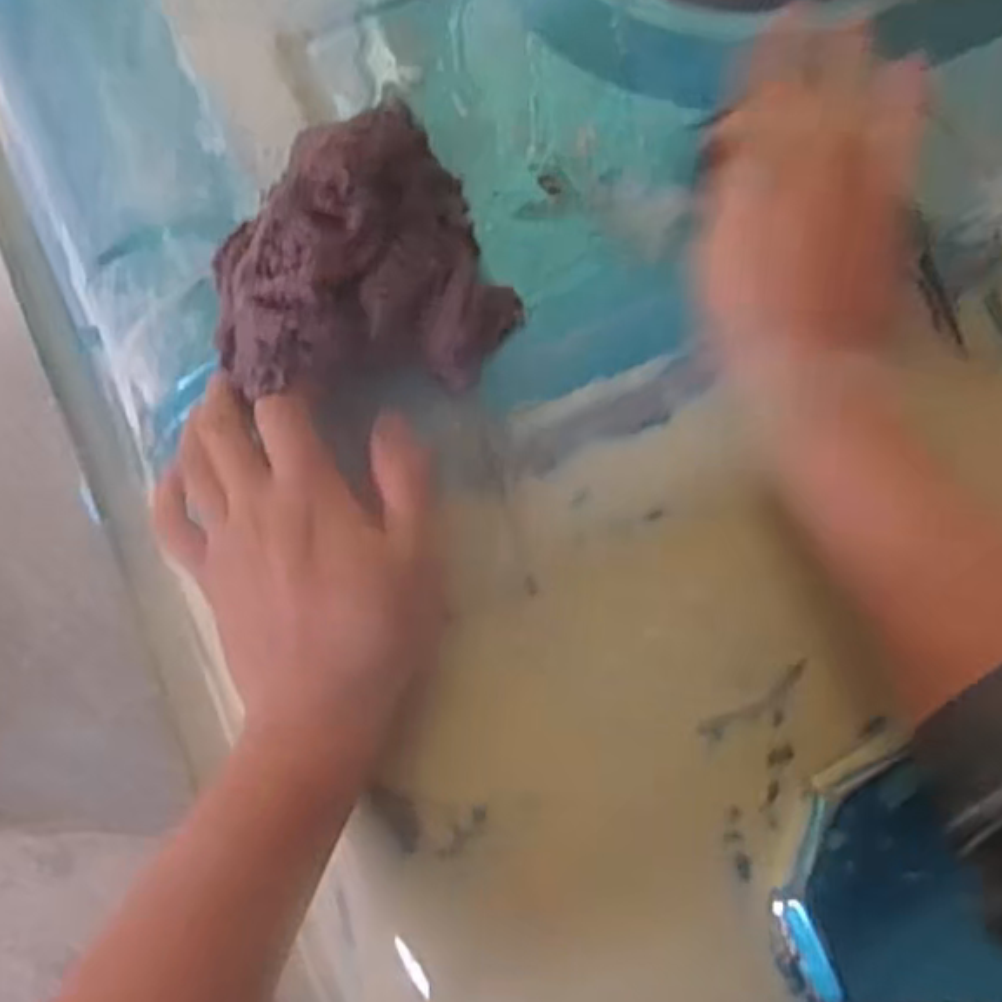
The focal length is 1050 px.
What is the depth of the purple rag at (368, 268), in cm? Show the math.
Edge pixels: (216, 297), (519, 297)
True span ≈ 13.2 cm
Span in pixels = 519 − 216 = 303 px
Distance from the camera = focal length × true span / span in pixels = 1050 × 13.2 / 303 = 45.7 cm
